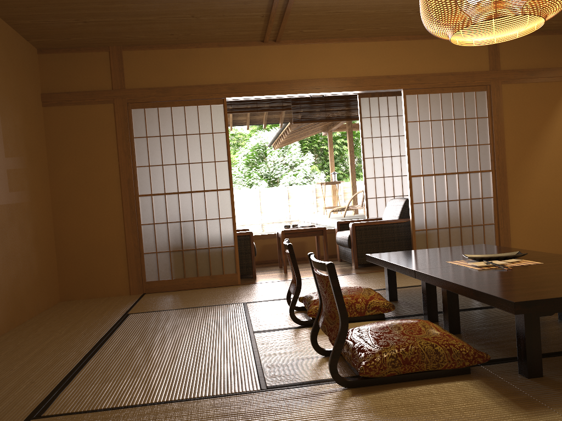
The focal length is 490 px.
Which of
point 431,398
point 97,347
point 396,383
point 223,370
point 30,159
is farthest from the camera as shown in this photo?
point 30,159

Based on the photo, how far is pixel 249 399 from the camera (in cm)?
204

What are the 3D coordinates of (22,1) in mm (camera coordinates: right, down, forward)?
(-1976, -1672, 3724)

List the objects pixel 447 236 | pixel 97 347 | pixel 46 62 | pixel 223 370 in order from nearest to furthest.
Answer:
pixel 223 370 < pixel 97 347 < pixel 46 62 < pixel 447 236

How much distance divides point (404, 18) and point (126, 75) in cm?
279

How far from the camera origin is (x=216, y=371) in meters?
2.43

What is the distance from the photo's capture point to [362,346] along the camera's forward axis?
2195mm

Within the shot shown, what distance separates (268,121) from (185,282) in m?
4.20

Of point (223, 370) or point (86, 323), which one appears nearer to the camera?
point (223, 370)

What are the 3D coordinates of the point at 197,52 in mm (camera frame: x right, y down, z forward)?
(-847, -1706, 4956)

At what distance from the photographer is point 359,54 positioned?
16.9 ft

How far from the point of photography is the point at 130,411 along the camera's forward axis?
6.57ft

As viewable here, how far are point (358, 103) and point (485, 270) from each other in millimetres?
4622

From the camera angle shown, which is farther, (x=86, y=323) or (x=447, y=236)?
(x=447, y=236)

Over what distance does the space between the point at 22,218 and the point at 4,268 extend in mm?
561

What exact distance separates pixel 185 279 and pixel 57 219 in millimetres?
1391

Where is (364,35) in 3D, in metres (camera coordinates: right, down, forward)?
(0.87, -1.94, 5.09)

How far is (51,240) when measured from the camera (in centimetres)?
474

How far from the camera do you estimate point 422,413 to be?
5.88ft

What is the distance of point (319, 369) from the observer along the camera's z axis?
7.68 ft

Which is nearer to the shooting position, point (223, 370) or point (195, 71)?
point (223, 370)

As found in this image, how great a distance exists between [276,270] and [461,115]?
4.99 meters

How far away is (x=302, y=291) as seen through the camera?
440 cm
